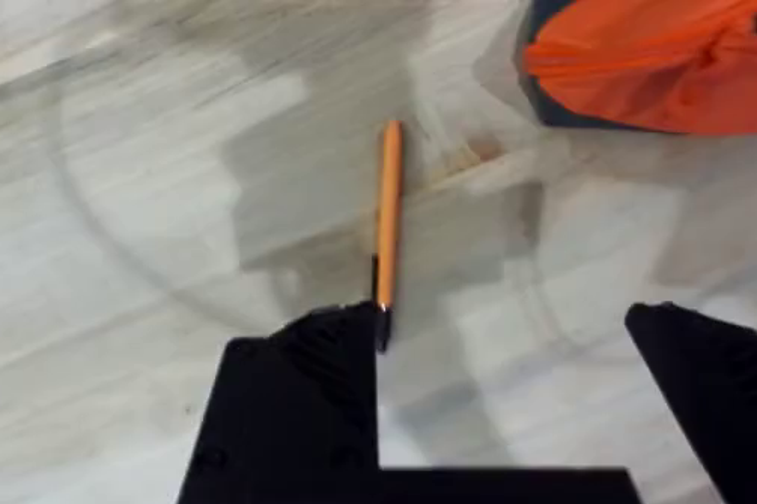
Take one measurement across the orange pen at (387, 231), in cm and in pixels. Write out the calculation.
Real size ≈ 14.6 cm
Edges: (380, 351), (394, 121)
Size in pixels = sqrt((394 - 380)^2 + (351 - 121)^2) = 230 px
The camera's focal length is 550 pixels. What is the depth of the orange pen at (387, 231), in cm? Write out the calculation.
Distance from the camera = focal length * real size / size in pixels = 550 * 14.6 / 230 = 34.9 cm
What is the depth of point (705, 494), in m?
0.458
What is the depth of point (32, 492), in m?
0.359
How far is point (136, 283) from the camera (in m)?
0.329
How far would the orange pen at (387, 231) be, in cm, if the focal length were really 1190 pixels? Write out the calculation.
Distance from the camera = focal length * real size / size in pixels = 1190 * 14.6 / 230 = 75.5 cm
